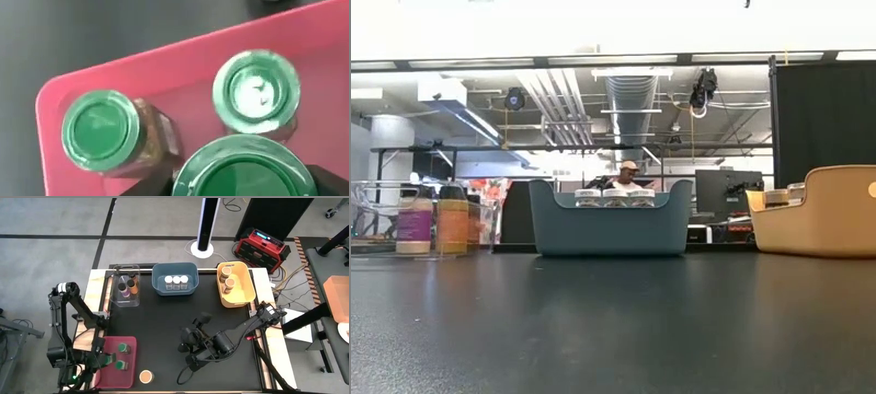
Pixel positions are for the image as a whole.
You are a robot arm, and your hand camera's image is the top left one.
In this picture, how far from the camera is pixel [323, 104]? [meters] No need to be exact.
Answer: 0.25 m.
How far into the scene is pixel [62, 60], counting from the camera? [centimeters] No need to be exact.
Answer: 33 cm.
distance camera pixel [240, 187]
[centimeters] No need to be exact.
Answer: 9 cm.
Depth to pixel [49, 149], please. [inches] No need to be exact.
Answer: 9 in.
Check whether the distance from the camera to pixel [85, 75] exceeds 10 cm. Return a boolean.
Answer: True
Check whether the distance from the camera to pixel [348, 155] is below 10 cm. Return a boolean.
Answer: False
